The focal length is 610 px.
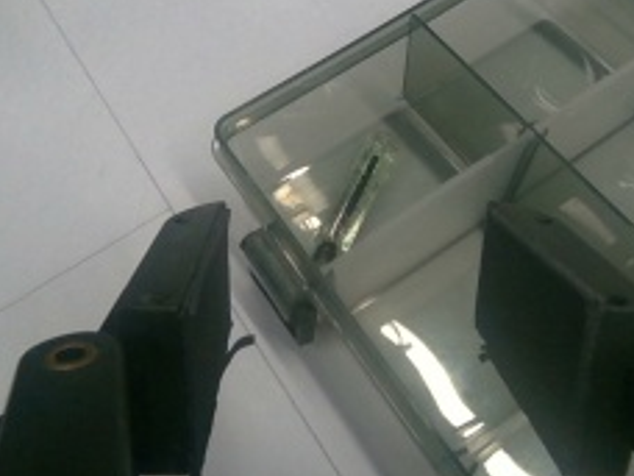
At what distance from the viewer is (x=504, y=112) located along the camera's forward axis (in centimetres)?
15.3

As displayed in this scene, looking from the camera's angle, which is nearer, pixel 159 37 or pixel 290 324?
pixel 290 324

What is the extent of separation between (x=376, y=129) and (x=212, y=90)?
0.060 meters

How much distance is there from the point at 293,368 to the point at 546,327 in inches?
3.75

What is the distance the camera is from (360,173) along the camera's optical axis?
181 mm

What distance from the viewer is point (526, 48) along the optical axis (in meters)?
0.206

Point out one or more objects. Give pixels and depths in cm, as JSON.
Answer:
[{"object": "small latch", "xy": [279, 282], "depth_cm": 14.4}, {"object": "thin metallic pin", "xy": [351, 196], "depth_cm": 17.8}]

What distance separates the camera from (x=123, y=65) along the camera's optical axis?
0.705ft

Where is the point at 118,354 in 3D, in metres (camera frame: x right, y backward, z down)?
(-0.022, -0.068, 0.013)

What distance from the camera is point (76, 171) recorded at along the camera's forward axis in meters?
0.198

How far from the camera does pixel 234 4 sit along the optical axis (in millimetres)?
223

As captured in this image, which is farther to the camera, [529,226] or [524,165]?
[524,165]

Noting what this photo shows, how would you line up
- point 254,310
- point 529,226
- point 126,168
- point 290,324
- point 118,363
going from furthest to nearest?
point 126,168
point 254,310
point 290,324
point 529,226
point 118,363

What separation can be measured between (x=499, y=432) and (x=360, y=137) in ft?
0.315

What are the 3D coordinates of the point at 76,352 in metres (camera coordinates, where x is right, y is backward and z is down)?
(-0.027, -0.068, 0.013)

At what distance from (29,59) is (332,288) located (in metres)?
0.160

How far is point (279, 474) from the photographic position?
0.513 feet

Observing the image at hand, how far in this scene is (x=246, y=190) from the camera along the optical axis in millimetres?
147
